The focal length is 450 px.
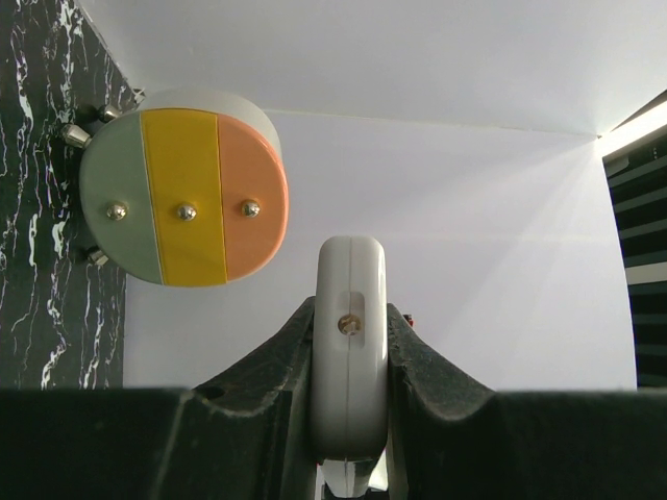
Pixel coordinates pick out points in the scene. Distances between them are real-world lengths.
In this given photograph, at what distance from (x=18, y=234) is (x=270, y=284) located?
0.452m

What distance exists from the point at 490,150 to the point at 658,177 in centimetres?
184.4

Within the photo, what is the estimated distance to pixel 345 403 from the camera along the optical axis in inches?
3.84

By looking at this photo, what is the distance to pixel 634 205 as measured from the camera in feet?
7.633

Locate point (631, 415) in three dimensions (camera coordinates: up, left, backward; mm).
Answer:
(-12, -22, -32)

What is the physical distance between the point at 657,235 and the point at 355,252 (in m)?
2.665

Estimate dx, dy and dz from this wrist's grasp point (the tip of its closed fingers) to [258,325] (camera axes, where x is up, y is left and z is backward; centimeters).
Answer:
(-11.8, 14.0, -67.7)

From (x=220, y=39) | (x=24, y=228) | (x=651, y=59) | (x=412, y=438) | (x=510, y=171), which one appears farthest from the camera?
(x=510, y=171)

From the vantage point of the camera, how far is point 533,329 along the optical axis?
33.71 inches

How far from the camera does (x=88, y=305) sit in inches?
23.32

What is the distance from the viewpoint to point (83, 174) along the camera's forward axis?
1.699ft

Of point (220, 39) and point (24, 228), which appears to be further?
point (220, 39)

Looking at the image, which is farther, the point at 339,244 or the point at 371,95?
the point at 371,95

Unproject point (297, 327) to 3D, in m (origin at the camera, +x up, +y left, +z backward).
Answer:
(-0.020, 0.009, -0.115)

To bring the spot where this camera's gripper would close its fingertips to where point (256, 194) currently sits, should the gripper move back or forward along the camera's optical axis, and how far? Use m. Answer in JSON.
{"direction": "forward", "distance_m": 0.406}

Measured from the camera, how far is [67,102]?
540mm

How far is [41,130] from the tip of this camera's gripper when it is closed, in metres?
0.473

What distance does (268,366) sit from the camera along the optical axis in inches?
3.54

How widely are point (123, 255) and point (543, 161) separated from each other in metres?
0.827

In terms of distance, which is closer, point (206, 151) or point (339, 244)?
point (339, 244)

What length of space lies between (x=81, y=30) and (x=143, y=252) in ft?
0.963

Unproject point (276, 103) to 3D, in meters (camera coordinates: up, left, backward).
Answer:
(0.281, 0.107, -0.873)

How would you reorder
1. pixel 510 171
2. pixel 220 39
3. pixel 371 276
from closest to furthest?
pixel 371 276
pixel 220 39
pixel 510 171

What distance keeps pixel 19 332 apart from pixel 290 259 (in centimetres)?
47.5

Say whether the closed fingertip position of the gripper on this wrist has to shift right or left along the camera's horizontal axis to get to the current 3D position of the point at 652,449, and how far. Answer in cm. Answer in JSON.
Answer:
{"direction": "right", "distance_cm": 1.7}

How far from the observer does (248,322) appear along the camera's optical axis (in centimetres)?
82.5

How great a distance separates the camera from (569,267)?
2.917 feet
